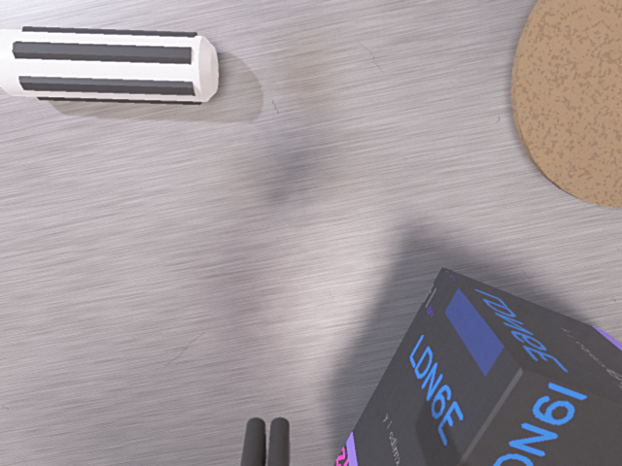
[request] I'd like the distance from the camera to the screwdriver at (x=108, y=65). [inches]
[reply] 5.2
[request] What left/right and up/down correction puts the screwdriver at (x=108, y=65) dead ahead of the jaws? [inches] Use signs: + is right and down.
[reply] -1.9, -2.8
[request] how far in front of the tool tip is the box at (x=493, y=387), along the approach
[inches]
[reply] 1.0
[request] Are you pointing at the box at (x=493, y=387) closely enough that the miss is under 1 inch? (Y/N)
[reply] N
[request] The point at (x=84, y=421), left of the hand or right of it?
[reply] left
